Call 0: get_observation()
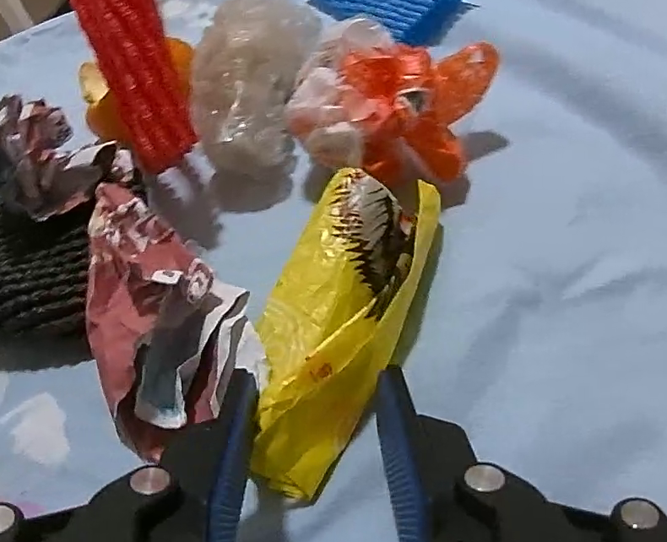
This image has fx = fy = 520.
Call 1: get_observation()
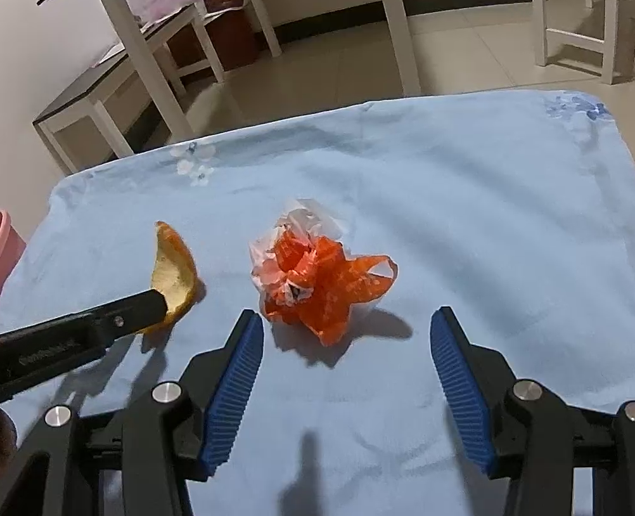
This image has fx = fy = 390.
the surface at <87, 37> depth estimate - 120.0cm
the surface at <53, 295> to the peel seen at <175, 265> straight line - 15.5cm
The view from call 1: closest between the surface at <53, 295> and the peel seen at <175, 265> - The peel seen at <175, 265>
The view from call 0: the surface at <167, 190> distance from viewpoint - 20.3cm
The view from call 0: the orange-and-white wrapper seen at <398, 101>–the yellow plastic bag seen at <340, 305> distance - 6.5cm
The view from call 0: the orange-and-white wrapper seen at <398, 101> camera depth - 14.8cm
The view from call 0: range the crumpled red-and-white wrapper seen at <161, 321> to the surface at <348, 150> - 7.7cm
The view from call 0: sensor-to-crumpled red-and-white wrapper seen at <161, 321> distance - 12.2cm
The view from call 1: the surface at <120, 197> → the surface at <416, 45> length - 146.7cm
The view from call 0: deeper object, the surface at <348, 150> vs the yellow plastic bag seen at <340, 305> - The surface at <348, 150>
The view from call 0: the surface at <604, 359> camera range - 12.4cm
